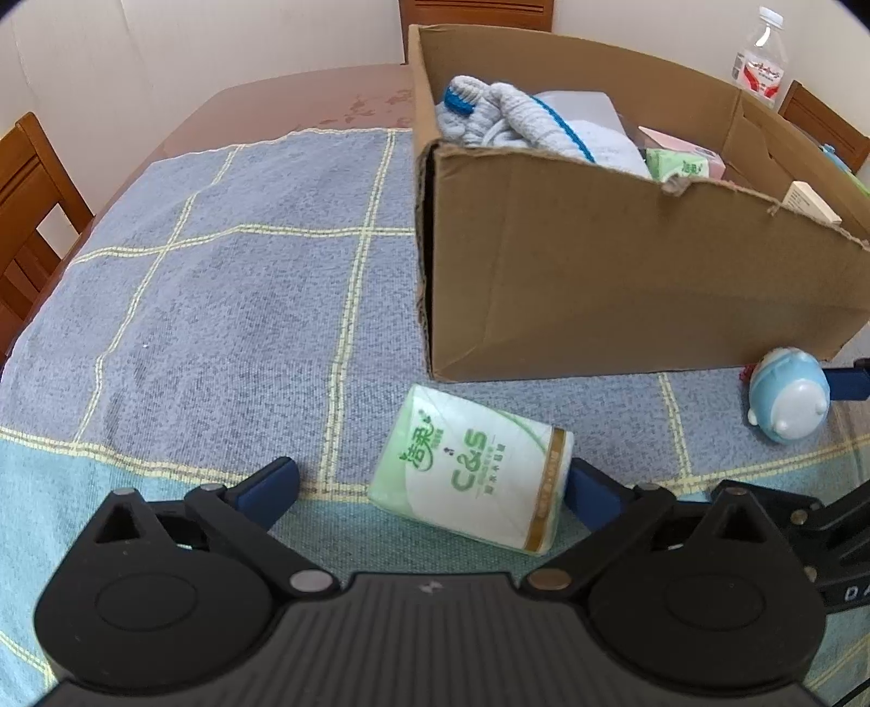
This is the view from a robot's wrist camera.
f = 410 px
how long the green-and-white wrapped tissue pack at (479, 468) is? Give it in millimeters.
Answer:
62 millimeters
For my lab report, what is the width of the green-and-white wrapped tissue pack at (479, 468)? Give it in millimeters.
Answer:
43 millimeters
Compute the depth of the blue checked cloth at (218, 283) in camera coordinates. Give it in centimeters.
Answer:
20.0 centimeters
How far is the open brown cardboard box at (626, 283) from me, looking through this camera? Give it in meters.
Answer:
0.113 meters
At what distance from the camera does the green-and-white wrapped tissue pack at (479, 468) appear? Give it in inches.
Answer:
5.1 inches
